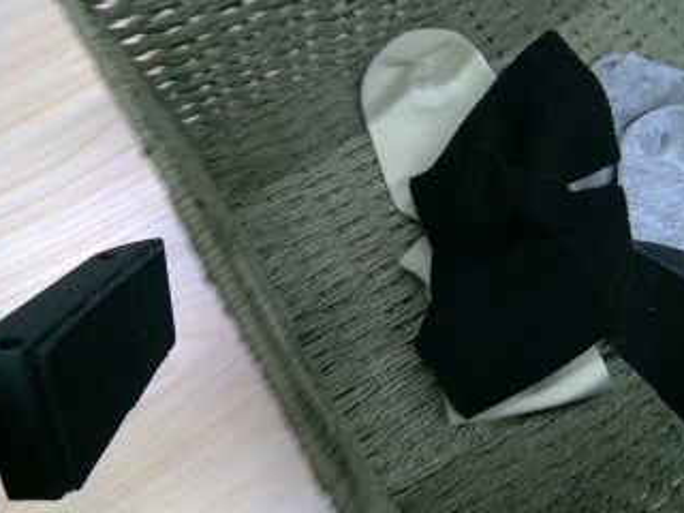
### Should the camera swing right or left to bring the basket located at 234,73 toward the centre of the view?
left

### If the image were rotated by two quarter turns, would the basket located at 234,73 sit on the right or left?
right

